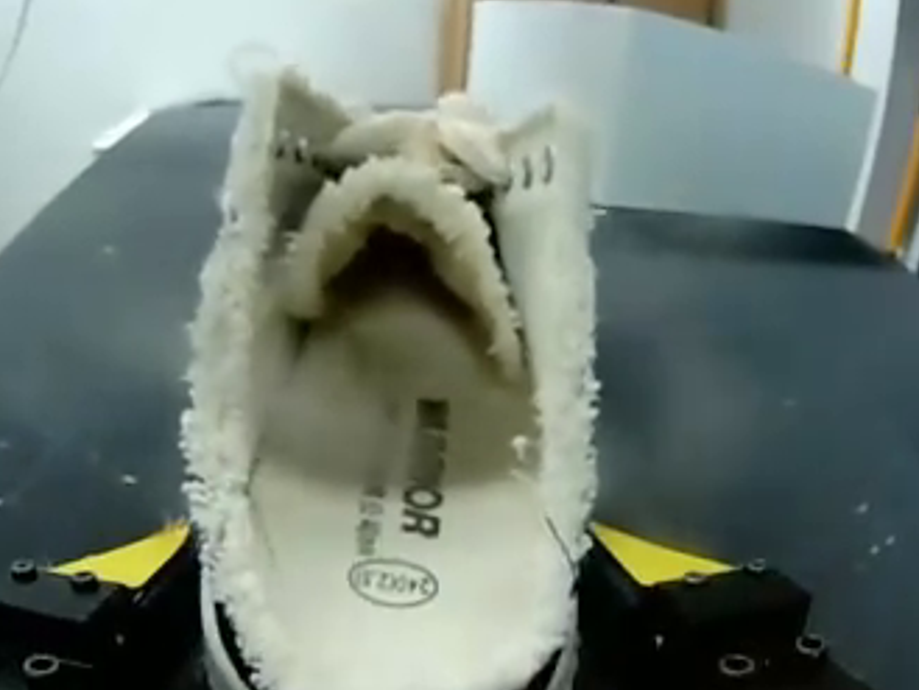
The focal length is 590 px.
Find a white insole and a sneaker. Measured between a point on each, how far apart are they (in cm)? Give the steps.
White insole: pixel (414, 565), depth ≈ 10.8 cm
Sneaker: pixel (389, 370), depth ≈ 15.3 cm
Difference in the image plane ≈ 3.5 cm
Depth difference = 15.3 - 10.8 = 4.5 cm
Distance = sqrt(difference in the image plane^2 + depth difference^2) = sqrt(3.5^2 + 4.5^2) = 5.7 cm
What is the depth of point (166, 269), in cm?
26.8
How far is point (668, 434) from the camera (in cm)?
18.3
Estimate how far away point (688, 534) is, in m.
0.14
